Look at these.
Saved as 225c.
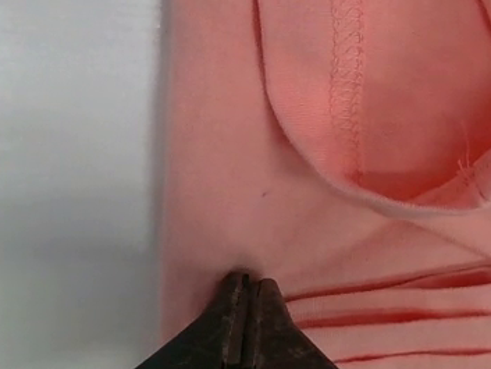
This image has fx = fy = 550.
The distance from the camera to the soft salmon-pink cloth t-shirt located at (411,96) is 15.2 cm.
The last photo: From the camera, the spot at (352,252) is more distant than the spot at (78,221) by 2.8 cm.
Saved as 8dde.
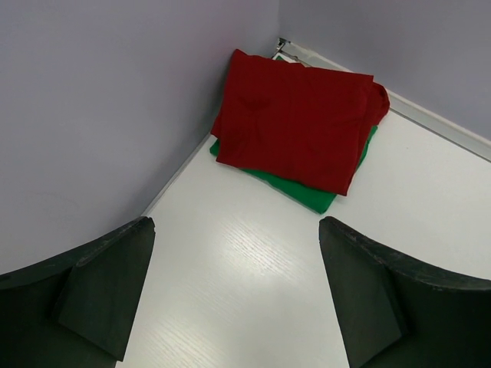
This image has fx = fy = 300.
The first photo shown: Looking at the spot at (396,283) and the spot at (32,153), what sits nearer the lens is the spot at (32,153).
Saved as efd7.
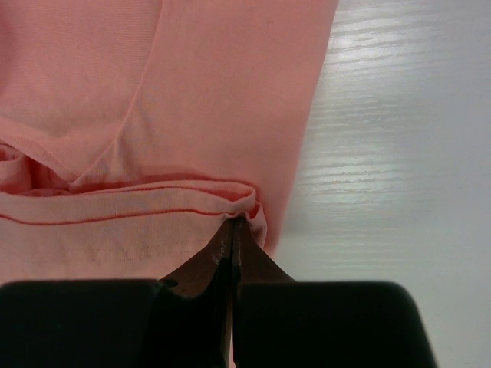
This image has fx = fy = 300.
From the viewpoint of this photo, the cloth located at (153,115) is 12.1 cm away.
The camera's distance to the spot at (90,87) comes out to 11.9 cm.
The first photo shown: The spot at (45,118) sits 12.0 cm from the camera.
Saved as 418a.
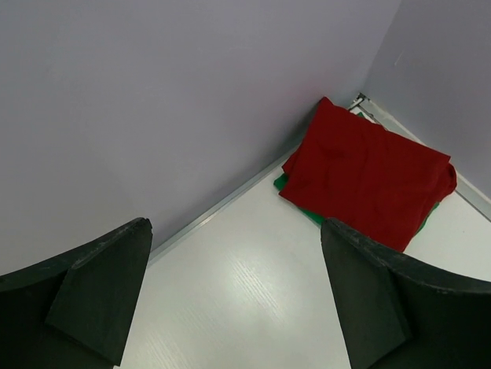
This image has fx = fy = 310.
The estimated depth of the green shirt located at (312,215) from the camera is 52.2 cm.
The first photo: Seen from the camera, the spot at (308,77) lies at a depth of 14.0 cm.
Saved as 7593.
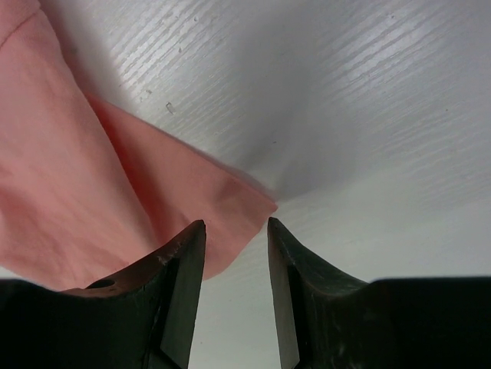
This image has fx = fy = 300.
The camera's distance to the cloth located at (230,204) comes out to 16.0 cm.
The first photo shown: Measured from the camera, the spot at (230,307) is 11.6 cm away.
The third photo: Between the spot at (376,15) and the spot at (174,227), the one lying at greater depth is the spot at (174,227).
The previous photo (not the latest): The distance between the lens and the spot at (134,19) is 22.3 cm.
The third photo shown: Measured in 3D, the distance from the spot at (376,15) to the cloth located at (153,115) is 9.3 cm.
